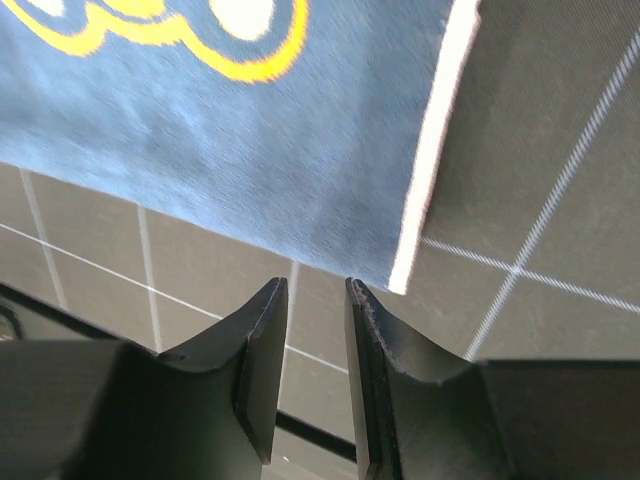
Does pixel (132,317) appear closer to the camera than pixel (378,187) in this picture?
no

Please identify which of pixel (155,34) and pixel (268,431) is nearest the camera.
pixel (268,431)

Work out how far pixel (18,81) is from pixel (271,132).
15.1 cm

closer to camera: pixel (18,81) or pixel (271,132)?
pixel (271,132)

depth from camera for pixel (613,187)
14.5 cm

I want to know how far pixel (155,34) is from pixel (378,187).
11.4 cm

Compute the norm of the vector from pixel (132,317) to pixel (613,187).
32.1 cm

